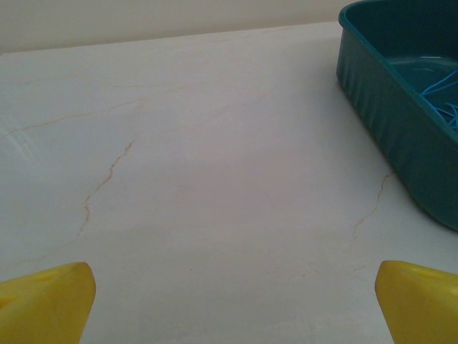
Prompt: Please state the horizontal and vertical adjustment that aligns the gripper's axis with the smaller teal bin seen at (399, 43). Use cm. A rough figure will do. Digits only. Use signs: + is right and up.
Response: +18, +7

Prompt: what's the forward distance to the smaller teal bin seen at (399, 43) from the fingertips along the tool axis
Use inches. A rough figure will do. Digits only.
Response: 10

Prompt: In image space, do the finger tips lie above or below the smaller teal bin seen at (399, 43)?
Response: below

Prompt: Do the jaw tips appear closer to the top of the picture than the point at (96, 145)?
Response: no

